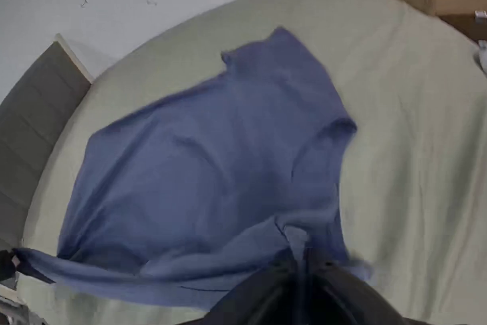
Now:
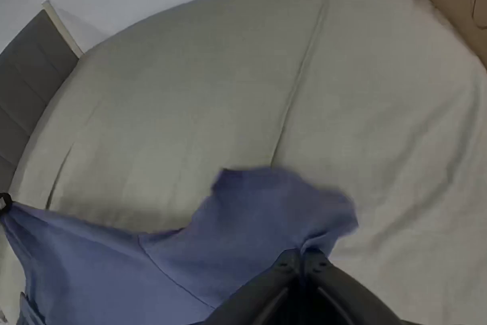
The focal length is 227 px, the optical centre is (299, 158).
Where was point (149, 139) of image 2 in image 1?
[183, 89]
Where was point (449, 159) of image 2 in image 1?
[383, 48]
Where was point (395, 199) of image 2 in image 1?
[350, 69]
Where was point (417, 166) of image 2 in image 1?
[361, 54]
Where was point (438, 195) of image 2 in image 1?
[379, 63]
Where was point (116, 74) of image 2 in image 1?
[140, 73]
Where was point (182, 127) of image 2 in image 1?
[207, 75]
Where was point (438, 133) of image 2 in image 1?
[374, 39]
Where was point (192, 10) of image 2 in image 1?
[191, 24]
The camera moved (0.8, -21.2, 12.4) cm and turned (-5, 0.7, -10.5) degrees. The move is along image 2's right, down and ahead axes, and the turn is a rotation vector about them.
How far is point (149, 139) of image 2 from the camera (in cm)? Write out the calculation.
Same point in image 1: (183, 89)
Lens distortion: too large to triangulate
Depth by eye ≈ 31.4 cm
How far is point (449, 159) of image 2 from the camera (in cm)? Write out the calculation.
Same point in image 1: (383, 48)
Lens distortion: too large to triangulate
Depth by eye ≈ 24.8 cm
